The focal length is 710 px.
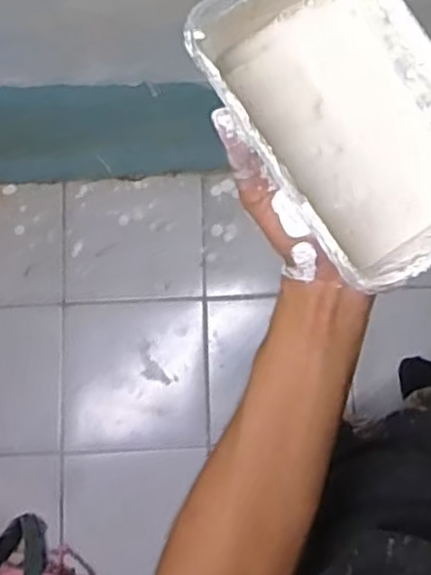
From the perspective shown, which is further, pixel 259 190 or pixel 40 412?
pixel 40 412

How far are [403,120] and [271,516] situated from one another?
241 mm

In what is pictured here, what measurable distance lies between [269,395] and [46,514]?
1179 millimetres

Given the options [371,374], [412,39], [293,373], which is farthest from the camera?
[371,374]

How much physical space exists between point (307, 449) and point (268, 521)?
0.149ft

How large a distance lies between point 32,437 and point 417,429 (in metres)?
1.107

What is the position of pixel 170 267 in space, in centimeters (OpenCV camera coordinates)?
(-9.0, -4.3, 148.0)

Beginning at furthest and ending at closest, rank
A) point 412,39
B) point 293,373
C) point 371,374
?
point 371,374 → point 293,373 → point 412,39

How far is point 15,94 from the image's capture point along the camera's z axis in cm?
110.8

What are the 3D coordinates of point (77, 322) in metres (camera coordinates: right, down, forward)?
(-0.279, 0.068, 1.509)

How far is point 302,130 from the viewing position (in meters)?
0.391

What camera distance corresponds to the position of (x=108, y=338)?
149.9 centimetres

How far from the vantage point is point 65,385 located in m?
1.510

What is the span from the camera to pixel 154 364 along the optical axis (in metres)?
1.486

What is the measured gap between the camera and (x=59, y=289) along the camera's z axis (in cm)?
151.9

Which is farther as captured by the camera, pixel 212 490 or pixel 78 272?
pixel 78 272

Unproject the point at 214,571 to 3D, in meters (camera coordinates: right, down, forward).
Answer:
(0.001, 0.159, 0.421)

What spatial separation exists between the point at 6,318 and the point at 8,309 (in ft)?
0.067

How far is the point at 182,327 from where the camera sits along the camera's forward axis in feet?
4.851

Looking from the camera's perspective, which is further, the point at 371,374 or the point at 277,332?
the point at 371,374

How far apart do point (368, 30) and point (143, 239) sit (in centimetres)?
112.7

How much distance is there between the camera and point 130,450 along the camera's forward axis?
1.481m

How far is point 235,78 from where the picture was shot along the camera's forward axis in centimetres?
39.0
